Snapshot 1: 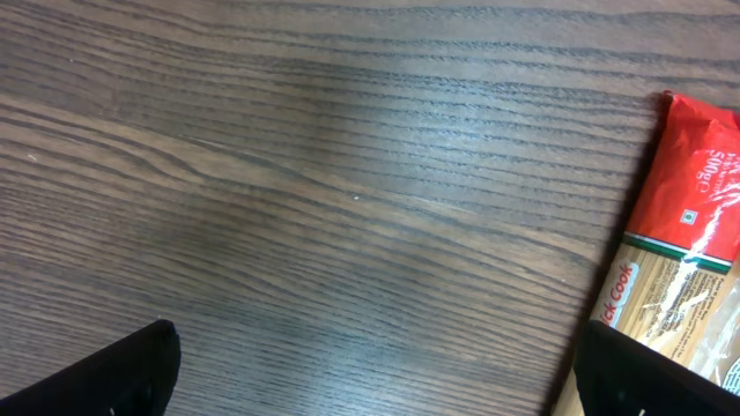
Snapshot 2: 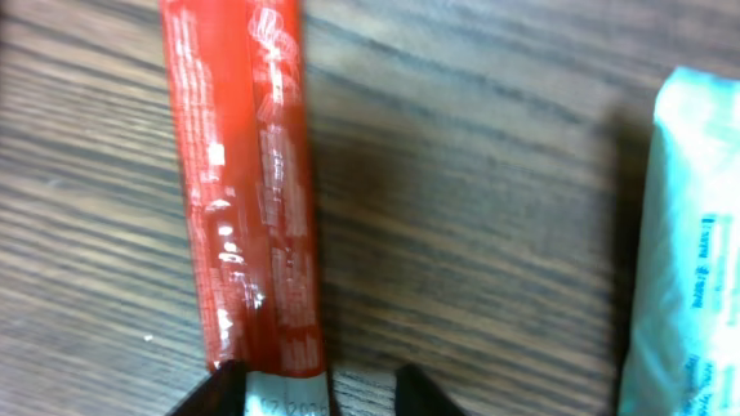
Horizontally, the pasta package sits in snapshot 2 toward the left.
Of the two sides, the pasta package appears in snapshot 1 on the right.
